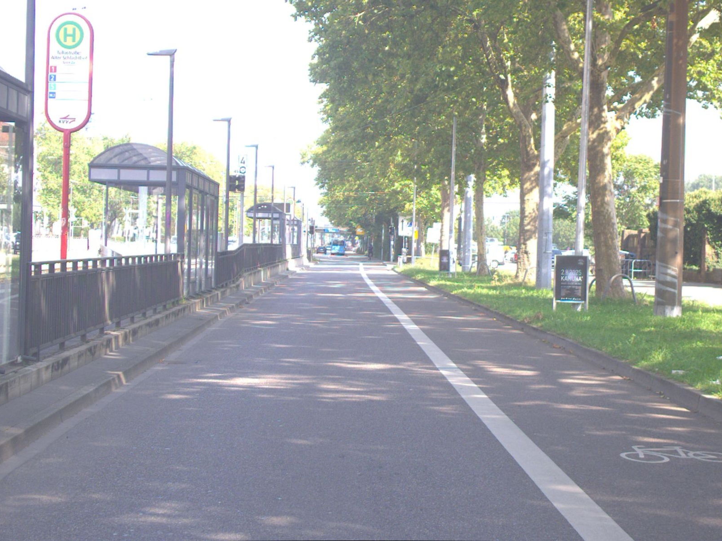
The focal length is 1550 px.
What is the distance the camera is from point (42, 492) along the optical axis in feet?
30.8

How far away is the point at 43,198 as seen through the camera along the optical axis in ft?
48.8

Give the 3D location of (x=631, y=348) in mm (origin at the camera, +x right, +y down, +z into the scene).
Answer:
(3391, 970, 19431)

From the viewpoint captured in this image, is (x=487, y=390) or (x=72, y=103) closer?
(x=487, y=390)

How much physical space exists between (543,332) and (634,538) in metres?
18.0

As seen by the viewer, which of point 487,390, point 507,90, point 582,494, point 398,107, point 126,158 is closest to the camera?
point 582,494

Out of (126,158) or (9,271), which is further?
(126,158)

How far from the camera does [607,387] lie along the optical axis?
16.2m

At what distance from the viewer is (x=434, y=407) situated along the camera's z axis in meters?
14.3

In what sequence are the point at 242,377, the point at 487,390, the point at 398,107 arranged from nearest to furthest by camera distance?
the point at 487,390
the point at 242,377
the point at 398,107

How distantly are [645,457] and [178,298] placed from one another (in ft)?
51.6

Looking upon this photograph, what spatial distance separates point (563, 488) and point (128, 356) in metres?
9.53

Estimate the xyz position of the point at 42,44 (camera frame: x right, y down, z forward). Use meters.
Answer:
(-3.13, -2.20, 15.15)

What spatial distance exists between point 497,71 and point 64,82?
1385 inches

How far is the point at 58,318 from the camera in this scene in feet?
50.3

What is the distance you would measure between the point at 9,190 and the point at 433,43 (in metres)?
28.9

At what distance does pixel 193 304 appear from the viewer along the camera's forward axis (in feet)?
93.3

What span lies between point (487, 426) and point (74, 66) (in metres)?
7.84

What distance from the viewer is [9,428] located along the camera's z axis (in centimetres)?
1127

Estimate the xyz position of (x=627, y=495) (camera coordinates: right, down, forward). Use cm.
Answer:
(161, 135, 938)

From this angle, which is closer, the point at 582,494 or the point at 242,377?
the point at 582,494

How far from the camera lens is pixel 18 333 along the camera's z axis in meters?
13.7

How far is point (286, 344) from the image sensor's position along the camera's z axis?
2313cm
